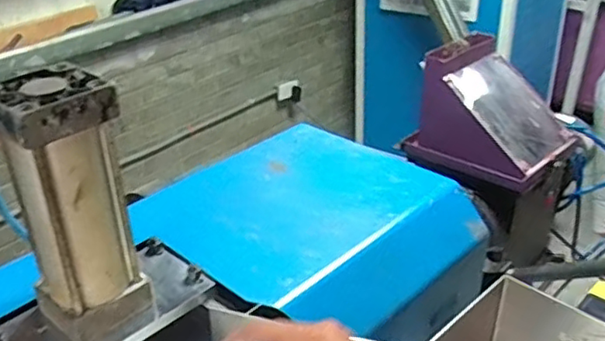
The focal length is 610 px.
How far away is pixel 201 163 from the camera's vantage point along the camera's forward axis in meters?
2.629

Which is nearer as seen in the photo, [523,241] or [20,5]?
[523,241]

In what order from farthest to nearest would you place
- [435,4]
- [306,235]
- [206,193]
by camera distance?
[435,4], [206,193], [306,235]

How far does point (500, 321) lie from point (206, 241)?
14.58 inches

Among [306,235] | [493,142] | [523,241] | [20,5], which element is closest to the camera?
[306,235]

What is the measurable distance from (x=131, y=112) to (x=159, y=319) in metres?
1.744

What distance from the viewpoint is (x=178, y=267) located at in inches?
28.19

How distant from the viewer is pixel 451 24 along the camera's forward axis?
7.670 feet

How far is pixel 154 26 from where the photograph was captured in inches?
82.46

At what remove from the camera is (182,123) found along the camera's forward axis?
2.520 m

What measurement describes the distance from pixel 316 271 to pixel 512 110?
29.62 inches

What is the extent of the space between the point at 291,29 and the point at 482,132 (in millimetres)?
1698

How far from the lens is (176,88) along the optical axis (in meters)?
2.444

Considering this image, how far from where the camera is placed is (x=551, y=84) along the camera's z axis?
2735 mm

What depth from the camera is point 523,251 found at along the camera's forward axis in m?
1.641

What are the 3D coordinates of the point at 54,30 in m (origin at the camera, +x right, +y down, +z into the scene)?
(-0.853, -0.480, 2.068)

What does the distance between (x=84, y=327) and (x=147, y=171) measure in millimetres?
1867

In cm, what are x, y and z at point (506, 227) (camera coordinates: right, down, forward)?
(40.2, 11.4, 122.2)

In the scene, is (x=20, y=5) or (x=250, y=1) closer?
(x=20, y=5)

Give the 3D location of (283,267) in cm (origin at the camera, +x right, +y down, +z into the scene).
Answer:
(-2.3, 11.5, 71.8)

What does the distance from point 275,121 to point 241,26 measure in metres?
0.573

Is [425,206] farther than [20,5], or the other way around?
[20,5]

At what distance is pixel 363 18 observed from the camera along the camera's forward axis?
2.803 m
